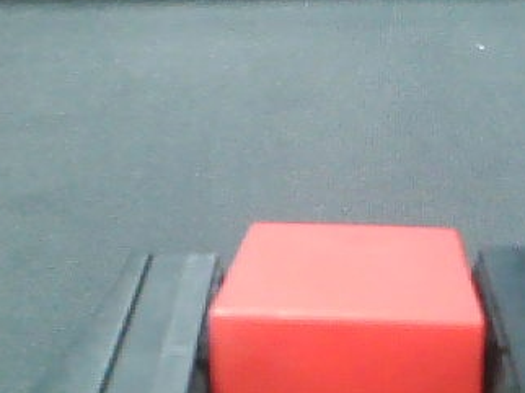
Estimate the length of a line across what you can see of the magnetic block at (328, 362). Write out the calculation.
Real size ≈ 3.1 cm
Endpoints: (211, 362), (481, 362)
Size in pixels = 481 - 211 = 270 px
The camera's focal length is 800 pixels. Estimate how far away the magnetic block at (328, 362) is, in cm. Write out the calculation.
Depth = focal length * real size / size in pixels = 800 * 3.1 / 270 = 9.2 cm
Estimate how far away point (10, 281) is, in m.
0.563
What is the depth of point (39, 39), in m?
0.923
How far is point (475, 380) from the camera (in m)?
0.092
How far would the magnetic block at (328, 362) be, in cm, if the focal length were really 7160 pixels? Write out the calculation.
Depth = focal length * real size / size in pixels = 7160 * 3.1 / 270 = 82.2 cm
